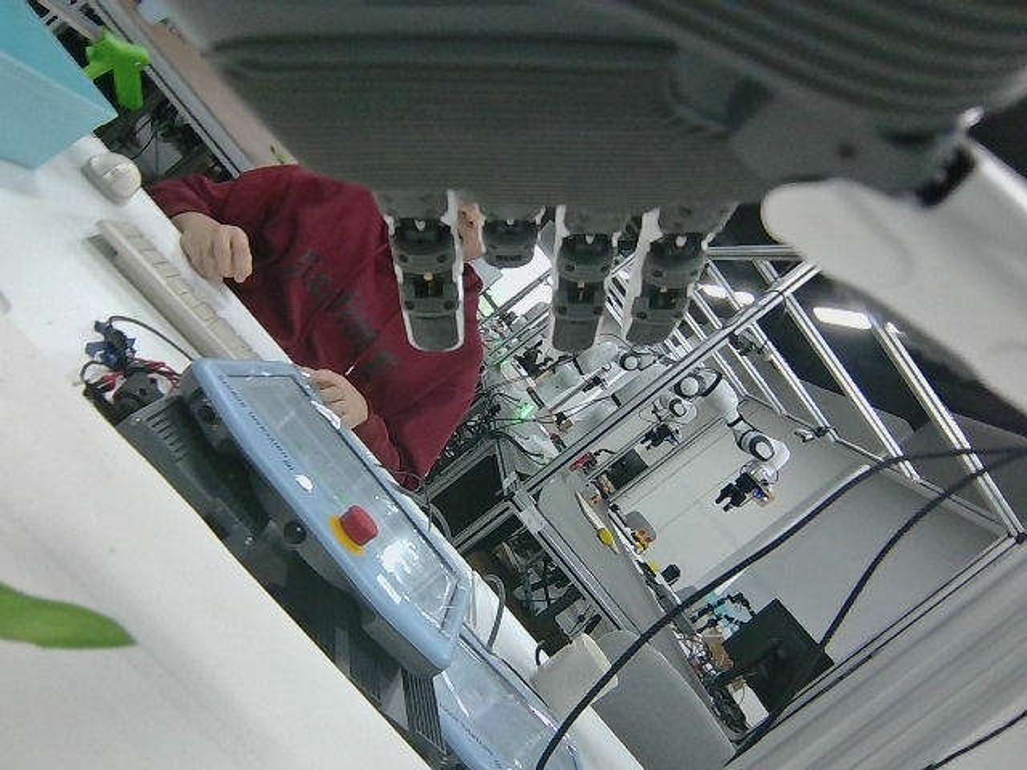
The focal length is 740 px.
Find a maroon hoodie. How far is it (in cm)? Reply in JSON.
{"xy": [323, 289], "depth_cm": 125.5}
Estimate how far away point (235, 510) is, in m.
0.52
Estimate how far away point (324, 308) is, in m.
1.25
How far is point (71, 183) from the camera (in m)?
0.84
